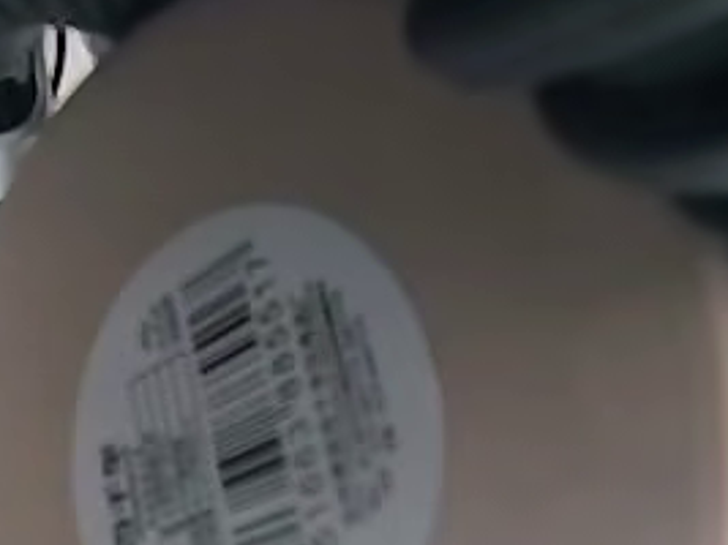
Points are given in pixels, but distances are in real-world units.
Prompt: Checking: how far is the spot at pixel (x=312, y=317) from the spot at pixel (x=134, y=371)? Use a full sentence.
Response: The 3D distance between the spot at pixel (x=312, y=317) and the spot at pixel (x=134, y=371) comes to 2.1 centimetres.

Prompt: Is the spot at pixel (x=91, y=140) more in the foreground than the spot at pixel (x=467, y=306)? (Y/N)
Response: N

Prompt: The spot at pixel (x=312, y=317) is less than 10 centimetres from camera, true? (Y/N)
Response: Y

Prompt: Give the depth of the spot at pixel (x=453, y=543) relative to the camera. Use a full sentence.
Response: The distance between the lens and the spot at pixel (x=453, y=543) is 6.2 centimetres.

